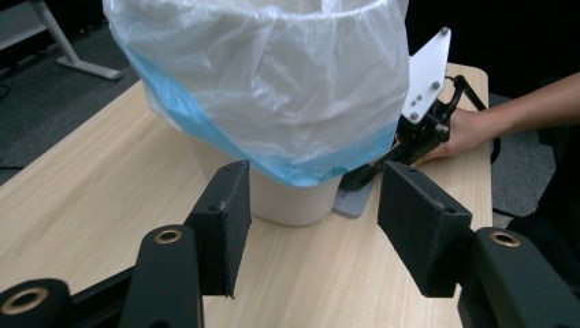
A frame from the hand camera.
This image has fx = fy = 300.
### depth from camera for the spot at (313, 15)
156mm

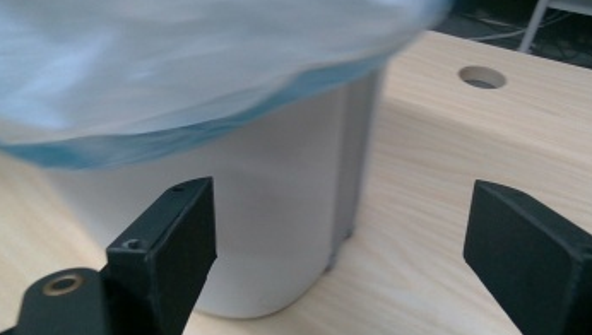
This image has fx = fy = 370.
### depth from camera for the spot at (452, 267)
233mm

